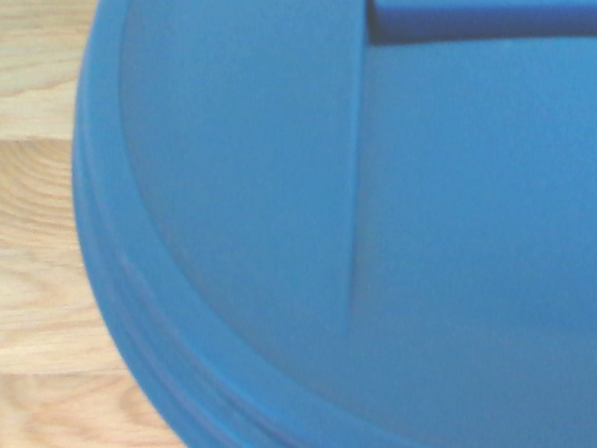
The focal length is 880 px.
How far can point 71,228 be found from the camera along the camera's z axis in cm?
34.3

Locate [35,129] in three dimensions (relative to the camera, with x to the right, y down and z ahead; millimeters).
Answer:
(-109, -39, 365)

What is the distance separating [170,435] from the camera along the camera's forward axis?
301mm

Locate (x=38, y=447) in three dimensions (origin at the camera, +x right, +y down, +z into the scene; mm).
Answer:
(-89, 77, 305)

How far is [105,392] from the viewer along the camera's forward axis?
12.26 inches

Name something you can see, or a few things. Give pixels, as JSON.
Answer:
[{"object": "blue lid", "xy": [444, 206]}]

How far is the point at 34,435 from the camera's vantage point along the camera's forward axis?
307 millimetres

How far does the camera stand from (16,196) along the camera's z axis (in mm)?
351

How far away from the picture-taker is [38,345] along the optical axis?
0.322 m

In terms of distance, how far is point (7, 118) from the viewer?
36.9cm

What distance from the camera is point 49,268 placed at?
0.335m
